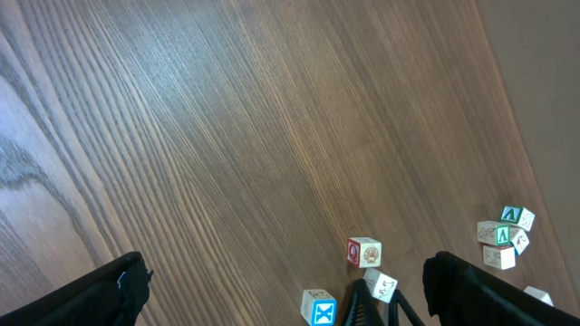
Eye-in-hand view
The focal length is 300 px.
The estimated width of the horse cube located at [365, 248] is 0.04 meters.
